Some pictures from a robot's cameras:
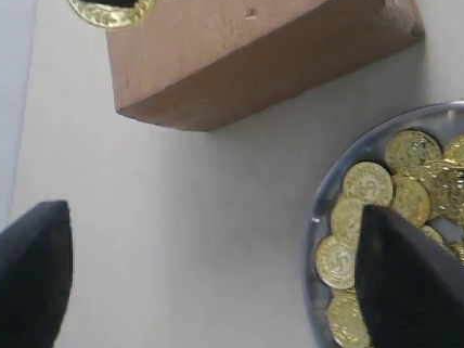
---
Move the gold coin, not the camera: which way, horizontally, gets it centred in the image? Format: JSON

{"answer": "left"}

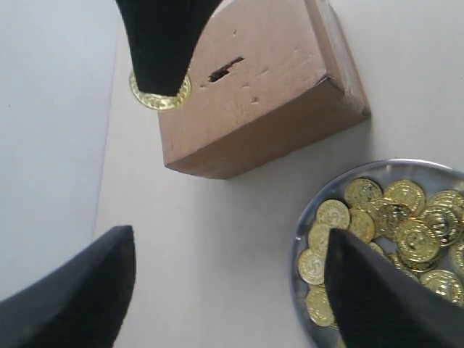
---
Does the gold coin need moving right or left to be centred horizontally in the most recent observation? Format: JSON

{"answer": "left"}

